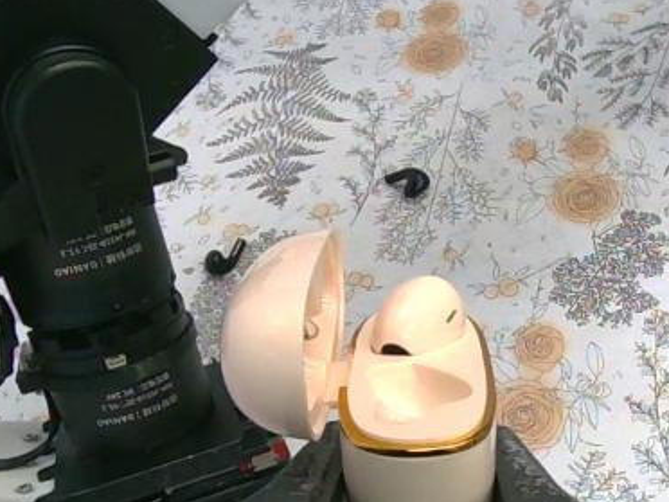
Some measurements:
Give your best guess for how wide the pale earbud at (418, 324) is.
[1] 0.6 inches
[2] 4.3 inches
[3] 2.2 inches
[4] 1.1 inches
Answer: [1]
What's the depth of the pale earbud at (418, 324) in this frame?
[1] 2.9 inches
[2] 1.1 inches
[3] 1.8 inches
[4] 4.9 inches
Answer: [4]
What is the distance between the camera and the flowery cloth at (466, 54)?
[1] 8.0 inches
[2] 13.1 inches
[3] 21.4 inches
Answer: [3]
